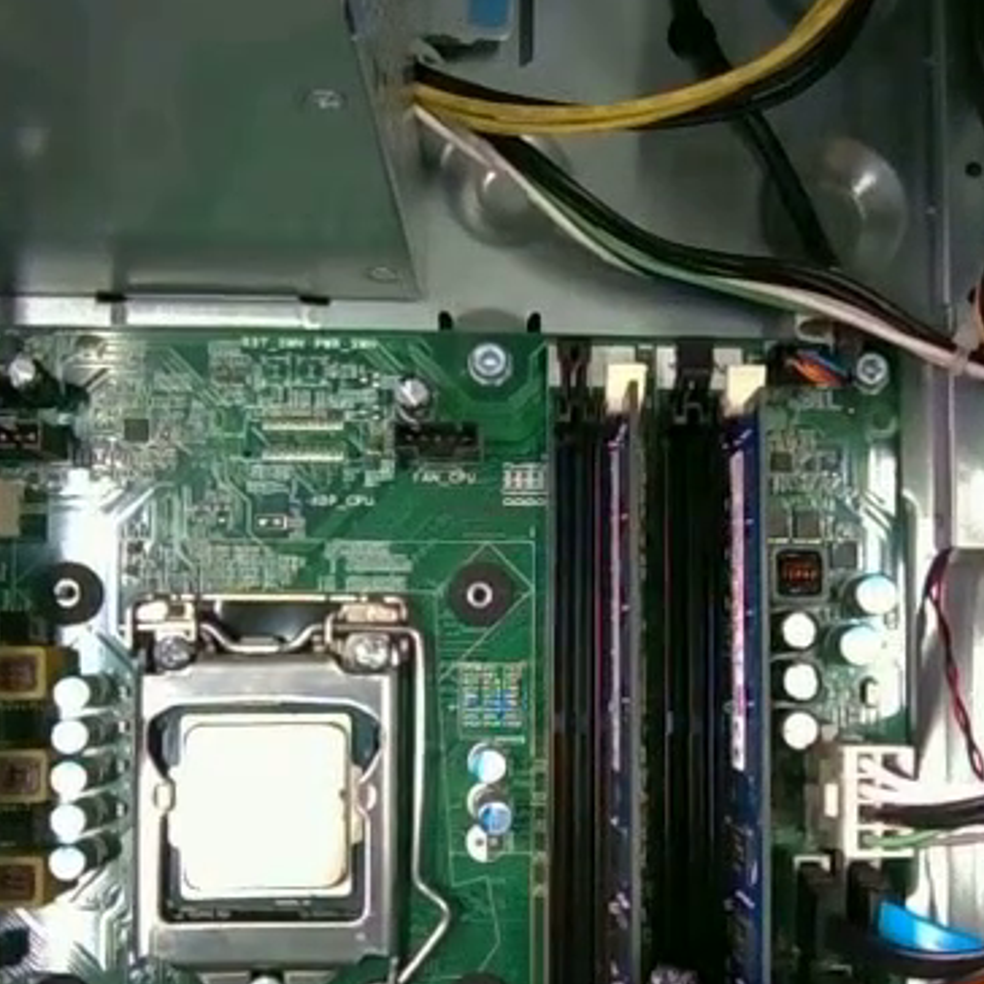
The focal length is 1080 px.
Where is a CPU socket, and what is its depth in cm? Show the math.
Location: (279, 771)
Edge pixels: (275, 596), (275, 971)
Apparent size = 971 − 596 = 375 px
Real size ≈ 6.7 cm
Depth = focal length × real size / apparent size = 1080 × 6.7 / 375 = 19.3 cm
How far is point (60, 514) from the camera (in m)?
0.194
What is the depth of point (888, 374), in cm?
20.2
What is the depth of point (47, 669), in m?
0.186
